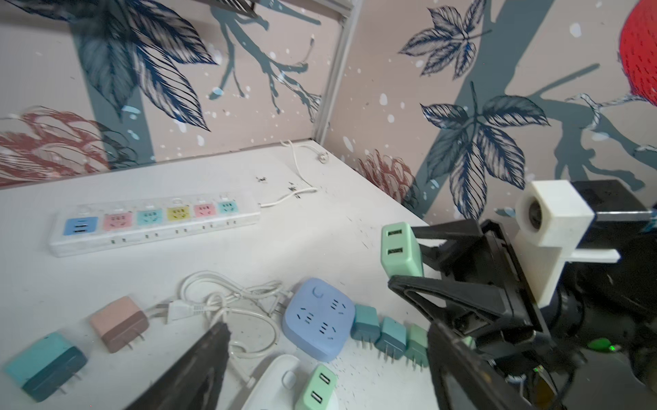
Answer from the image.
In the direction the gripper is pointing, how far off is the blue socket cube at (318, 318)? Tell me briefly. That'd be 17.6 cm.
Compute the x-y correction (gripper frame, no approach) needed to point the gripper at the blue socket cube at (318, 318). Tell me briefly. The gripper should go 1.0 cm left and 21.8 cm down.
